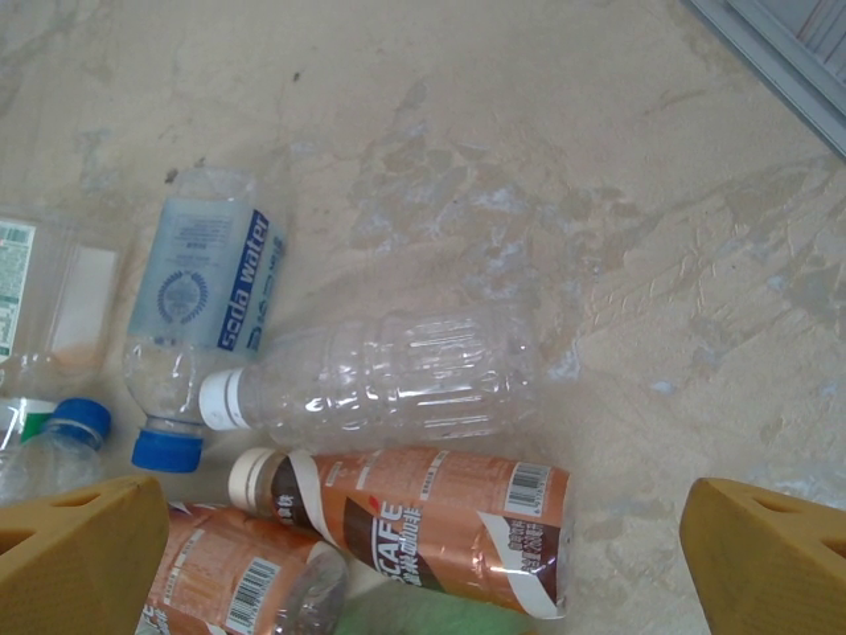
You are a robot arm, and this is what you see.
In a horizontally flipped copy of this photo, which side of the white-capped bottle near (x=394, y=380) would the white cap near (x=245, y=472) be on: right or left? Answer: right
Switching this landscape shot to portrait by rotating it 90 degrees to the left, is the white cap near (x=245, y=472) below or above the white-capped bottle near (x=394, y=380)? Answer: below
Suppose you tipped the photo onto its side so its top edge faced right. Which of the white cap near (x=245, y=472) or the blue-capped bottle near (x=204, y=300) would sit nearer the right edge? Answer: the blue-capped bottle
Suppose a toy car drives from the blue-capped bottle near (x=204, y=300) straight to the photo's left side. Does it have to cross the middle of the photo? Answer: no
